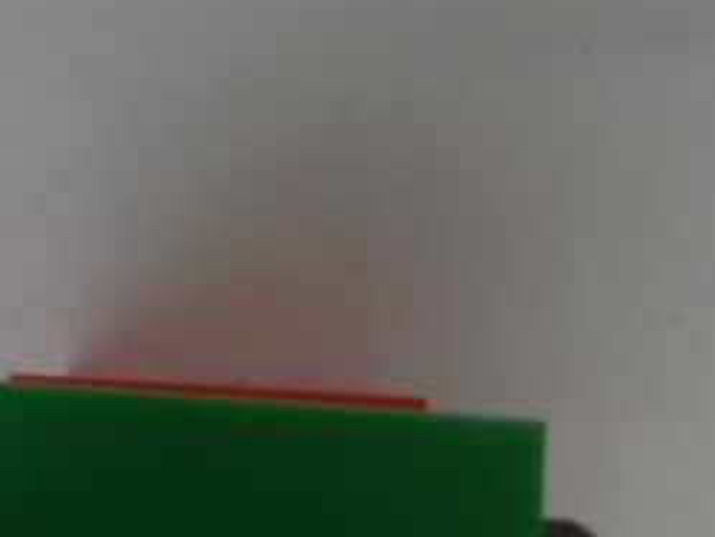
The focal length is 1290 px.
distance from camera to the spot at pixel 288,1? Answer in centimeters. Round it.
The depth is 20 cm.
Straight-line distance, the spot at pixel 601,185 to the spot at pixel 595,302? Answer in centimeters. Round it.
Straight line: 2 cm.
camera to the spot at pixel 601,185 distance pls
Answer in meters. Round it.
It's roughly 0.20 m from the lens.
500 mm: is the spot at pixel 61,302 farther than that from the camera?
No.
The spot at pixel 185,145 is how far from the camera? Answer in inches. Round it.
Roughly 8 in.
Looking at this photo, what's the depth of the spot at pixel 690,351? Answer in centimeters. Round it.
20 cm, roughly.
